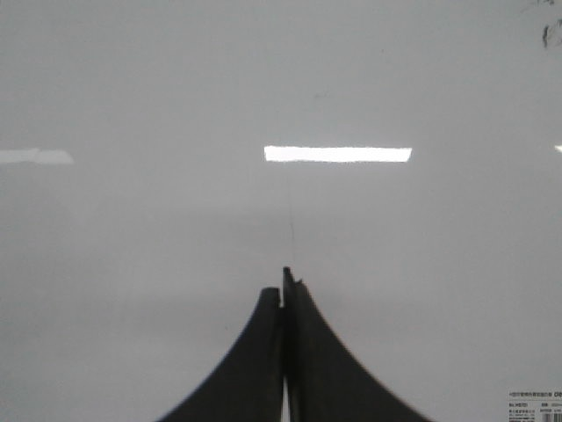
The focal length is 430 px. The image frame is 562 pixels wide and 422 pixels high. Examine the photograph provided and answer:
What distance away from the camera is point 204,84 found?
1.032 ft

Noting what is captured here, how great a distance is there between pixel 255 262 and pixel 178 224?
63mm

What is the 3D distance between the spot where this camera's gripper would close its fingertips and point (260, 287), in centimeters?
20.7

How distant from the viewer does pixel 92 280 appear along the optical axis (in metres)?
0.327

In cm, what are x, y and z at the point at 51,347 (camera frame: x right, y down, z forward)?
(-17.3, 11.2, 33.2)

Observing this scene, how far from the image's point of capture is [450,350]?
0.315 meters

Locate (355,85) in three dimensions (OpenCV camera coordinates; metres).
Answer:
(0.055, -0.082, 0.309)

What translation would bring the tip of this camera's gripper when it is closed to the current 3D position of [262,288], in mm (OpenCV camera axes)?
(-14, 33, 201)

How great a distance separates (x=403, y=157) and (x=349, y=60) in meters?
0.079

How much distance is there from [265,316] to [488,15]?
0.298 metres

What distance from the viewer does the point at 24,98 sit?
323 mm

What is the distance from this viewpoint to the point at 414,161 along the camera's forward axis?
12.18 inches

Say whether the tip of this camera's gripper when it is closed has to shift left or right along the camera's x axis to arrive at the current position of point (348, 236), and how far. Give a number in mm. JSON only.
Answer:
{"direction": "right", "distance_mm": 48}

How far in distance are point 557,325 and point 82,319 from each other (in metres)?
0.347

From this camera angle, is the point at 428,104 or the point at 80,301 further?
the point at 80,301

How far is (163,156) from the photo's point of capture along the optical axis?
1.047ft

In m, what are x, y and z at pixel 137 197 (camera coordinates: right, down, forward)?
(-0.104, -0.003, 0.322)

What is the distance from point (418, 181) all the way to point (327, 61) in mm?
107

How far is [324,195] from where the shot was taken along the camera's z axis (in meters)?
0.314

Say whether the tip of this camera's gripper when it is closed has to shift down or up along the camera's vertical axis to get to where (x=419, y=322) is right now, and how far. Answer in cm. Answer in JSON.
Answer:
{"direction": "down", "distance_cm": 5.6}

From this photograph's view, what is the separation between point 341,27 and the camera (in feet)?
1.009

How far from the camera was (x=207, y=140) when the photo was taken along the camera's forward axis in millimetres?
317

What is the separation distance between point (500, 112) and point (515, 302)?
0.135 m
